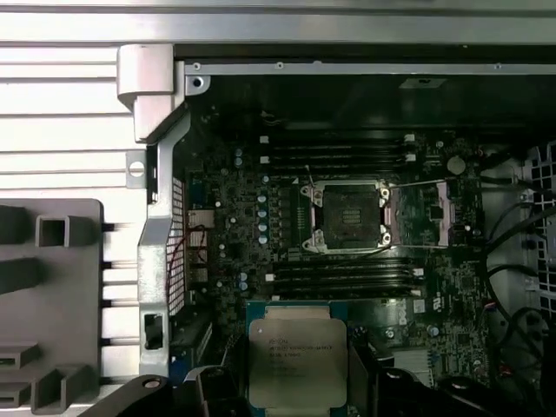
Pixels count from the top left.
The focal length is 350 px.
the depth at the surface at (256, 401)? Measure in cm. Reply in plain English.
In this image, the depth of the surface at (256, 401) is roughly 14.8 cm.
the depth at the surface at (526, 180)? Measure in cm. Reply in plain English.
In this image, the depth of the surface at (526, 180) is roughly 38.3 cm.
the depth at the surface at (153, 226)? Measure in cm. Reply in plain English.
In this image, the depth of the surface at (153, 226) is roughly 20.6 cm.
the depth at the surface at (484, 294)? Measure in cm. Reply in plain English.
In this image, the depth of the surface at (484, 294) is roughly 35.9 cm.
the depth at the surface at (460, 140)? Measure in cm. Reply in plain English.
In this image, the depth of the surface at (460, 140) is roughly 36.7 cm.
